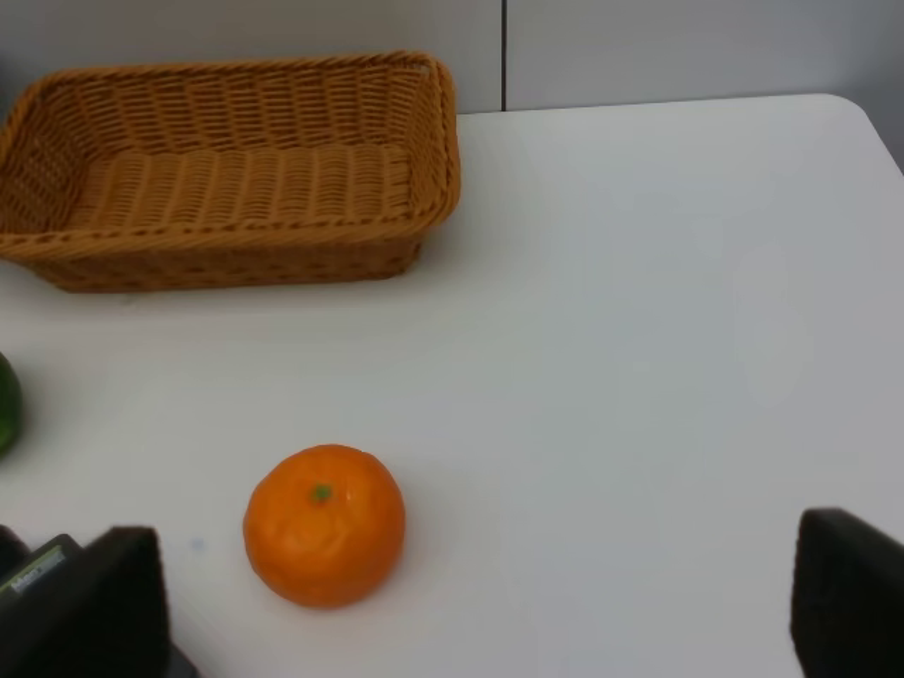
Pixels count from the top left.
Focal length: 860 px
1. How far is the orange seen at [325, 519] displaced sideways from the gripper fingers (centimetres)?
5.2 cm to the left
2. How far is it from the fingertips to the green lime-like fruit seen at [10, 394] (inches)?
around 16.2 in
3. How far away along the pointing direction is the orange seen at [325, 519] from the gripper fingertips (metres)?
around 0.216 m
